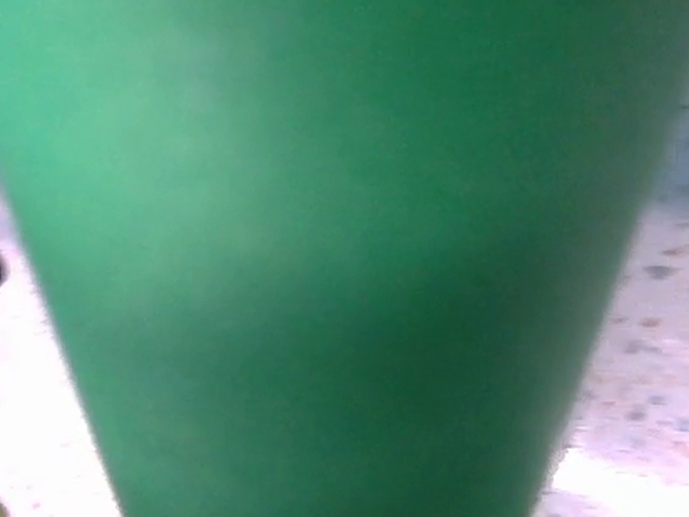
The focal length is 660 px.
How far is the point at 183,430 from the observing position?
0.044 metres

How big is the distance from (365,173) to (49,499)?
29.0cm

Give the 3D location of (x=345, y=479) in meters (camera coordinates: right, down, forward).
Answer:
(0.000, 0.015, 0.044)

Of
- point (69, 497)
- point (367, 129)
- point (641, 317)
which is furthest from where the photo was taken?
point (69, 497)

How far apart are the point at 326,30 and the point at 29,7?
1.7cm

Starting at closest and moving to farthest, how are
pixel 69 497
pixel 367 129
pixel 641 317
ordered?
pixel 367 129
pixel 641 317
pixel 69 497

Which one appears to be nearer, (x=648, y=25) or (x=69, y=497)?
(x=648, y=25)

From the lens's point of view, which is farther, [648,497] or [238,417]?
[648,497]

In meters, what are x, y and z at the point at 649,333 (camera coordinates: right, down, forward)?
(0.069, 0.017, 0.149)

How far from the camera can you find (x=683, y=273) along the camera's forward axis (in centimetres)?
14.4

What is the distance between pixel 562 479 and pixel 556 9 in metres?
0.152

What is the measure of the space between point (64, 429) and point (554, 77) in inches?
10.42

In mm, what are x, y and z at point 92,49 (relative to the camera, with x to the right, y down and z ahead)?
(-14, -12, 37)

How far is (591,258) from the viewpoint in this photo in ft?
0.140

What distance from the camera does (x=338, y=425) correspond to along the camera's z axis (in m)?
0.043

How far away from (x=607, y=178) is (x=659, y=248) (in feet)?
0.384

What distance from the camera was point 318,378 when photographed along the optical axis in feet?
0.136

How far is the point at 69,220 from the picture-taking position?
0.041 m

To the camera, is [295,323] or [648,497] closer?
[295,323]

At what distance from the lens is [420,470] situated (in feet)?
0.146

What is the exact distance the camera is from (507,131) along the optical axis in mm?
38

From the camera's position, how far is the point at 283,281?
0.040m
